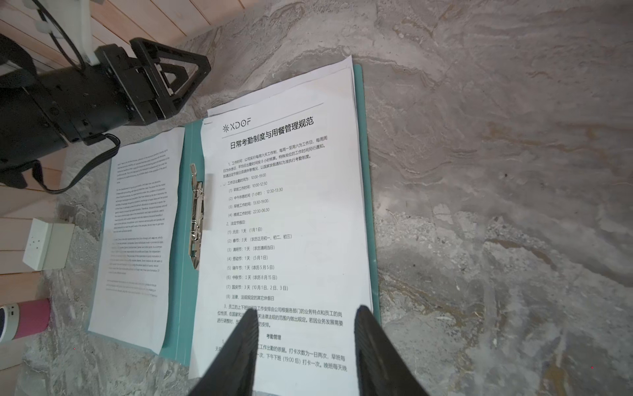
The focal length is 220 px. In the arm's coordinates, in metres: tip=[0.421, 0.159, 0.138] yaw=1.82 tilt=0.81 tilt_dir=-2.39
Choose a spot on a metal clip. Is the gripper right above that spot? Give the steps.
Metal clip: pixel (196, 184)
Where the gripper would land: (359, 280)
Error right in the picture ≈ -0.203 m
Error up in the picture ≈ 0.104 m
Picture right, in the arm's axes = (cos(yaw), sin(yaw)) = (cos(1.82), sin(1.82)) = (-0.247, 0.969)
Picture up, in the arm's axes = (-sin(yaw), cos(yaw)) = (-0.969, -0.247)
Move = error right × picture right + error up × picture up = -0.203 × (-0.247, 0.969) + 0.104 × (-0.969, -0.247) = (-0.051, -0.222) m
Target = tip + move = (0.421, 0.159) + (-0.051, -0.222) = (0.370, -0.063) m
Distance to move = √((-0.051)² + (-0.222)²) = 0.228 m
Lined up (within 0.02 m)? 0.228 ≥ 0.02, so no
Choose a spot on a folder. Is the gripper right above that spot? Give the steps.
Folder: pixel (183, 273)
Where the gripper would land: (359, 280)
Error right in the picture ≈ -0.235 m
Error up in the picture ≈ -0.003 m
Picture right, in the arm's axes = (cos(yaw), sin(yaw)) = (cos(1.82), sin(1.82)) = (-0.247, 0.969)
Picture up, in the arm's axes = (-sin(yaw), cos(yaw)) = (-0.969, -0.247)
Move = error right × picture right + error up × picture up = -0.235 × (-0.247, 0.969) + (-0.003) × (-0.969, -0.247) = (0.061, -0.227) m
Target = tip + move = (0.421, 0.159) + (0.061, -0.227) = (0.482, -0.068) m
Distance to move = √(0.061² + (-0.227)²) = 0.235 m
Lined up (within 0.02 m)? 0.235 ≥ 0.02, so no
